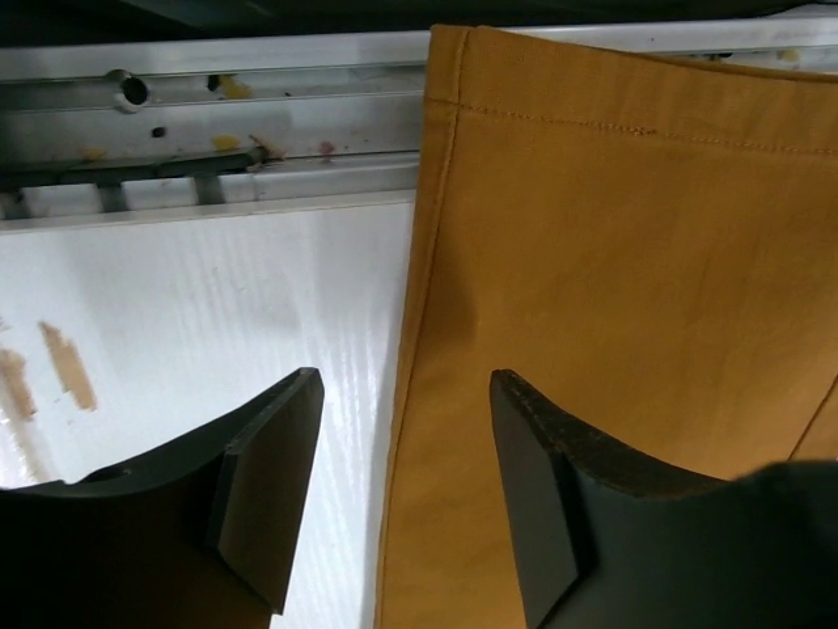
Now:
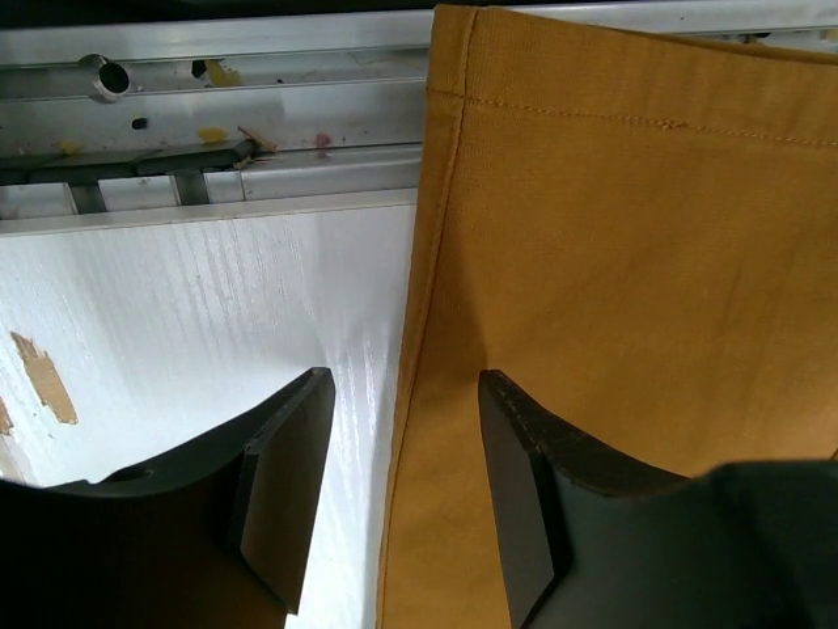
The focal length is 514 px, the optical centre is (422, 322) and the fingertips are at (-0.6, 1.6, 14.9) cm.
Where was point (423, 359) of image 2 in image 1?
[422, 345]
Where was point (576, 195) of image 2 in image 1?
[559, 194]
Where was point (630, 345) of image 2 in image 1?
[610, 332]
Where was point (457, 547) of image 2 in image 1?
[454, 527]
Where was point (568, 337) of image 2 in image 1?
[555, 325]
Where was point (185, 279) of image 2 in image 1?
[202, 272]
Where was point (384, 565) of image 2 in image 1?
[383, 547]
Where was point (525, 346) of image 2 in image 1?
[515, 334]
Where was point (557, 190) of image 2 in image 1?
[541, 189]
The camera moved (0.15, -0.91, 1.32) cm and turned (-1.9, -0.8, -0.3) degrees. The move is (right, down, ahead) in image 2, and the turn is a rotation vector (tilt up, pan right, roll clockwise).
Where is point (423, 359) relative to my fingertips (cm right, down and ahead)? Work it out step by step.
Match in image 1: (422, 345)
Lens distortion: small
With the camera's turn undone = (422, 345) rotated by (1.9, 0.8, 0.3) degrees = (429, 328)
Shift in y = 328 - 359 = -31 px
Pixels from centre = 328 - 322 = 6 px
Depth = (focal length * move down - pixels from centre * move ahead) / shift = (514 * (-0.91) - 6 * 1.32) / (-31) = (-467.74 - 7.92) / (-31) = -475.66 / (-31) = 15.3 cm
Right of the camera = (x - centre x) * depth / focal length = (423 - 422) * 15.3 / 514 = 0.0 cm
Down from the camera = (y - centre y) * depth / focal length = (359 - 322) * 15.3 / 514 = 1.1 cm
From the fingertips = (right, down, depth) - fingertips = (0.0, 1.1, 15.3) - (-0.6, 1.6, 14.9) = (0.6, -0.5, 0.4) cm
If I closed now, would that point be between the fingertips? maybe
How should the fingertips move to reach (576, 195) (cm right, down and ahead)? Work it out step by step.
Match in image 1: (559, 194)
Lens distortion: small
With the camera's turn undone = (559, 194) rotated by (1.9, 0.8, 0.3) degrees = (569, 176)
Shift in y = 176 - 195 = -19 px
Pixels from centre = 176 - 322 = -146 px
Depth = (focal length * move down - pixels from centre * move ahead) / shift = (514 * (-0.91) - (-146) * 1.32) / (-19) = (-467.74 - (-192.72)) / (-19) = -275.02 / (-19) = 14.5 cm
Right of the camera = (x - centre x) * depth / focal length = (576 - 422) * 14.5 / 514 = 4.3 cm
Down from the camera = (y - centre y) * depth / focal length = (195 - 322) * 14.5 / 514 = -3.6 cm
From the fingertips = (right, down, depth) - fingertips = (4.3, -3.6, 14.5) - (-0.6, 1.6, 14.9) = (4.9, -5.2, -0.4) cm
If I closed now, would that point be between the fingertips? no
